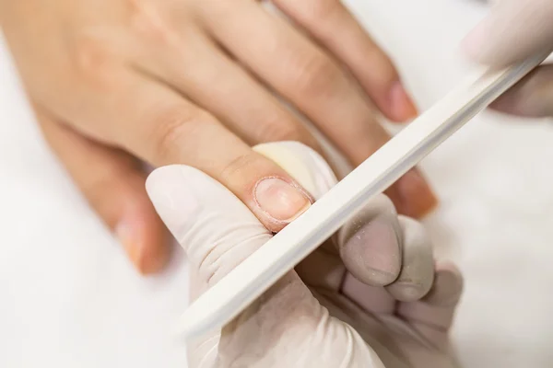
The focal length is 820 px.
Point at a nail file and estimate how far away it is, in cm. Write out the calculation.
Pixel: (346, 199)
Opposite edges: (180, 334), (547, 52)
Size in pixels = sqrt((547 - 180)^2 + (334 - 52)^2) = 463 px
Actual size ≈ 12.5 cm
Distance from the camera = focal length * actual size / size in pixels = 820 * 12.5 / 463 = 22.1 cm
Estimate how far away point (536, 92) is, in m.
0.268
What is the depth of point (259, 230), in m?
0.248
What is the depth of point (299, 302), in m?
0.251
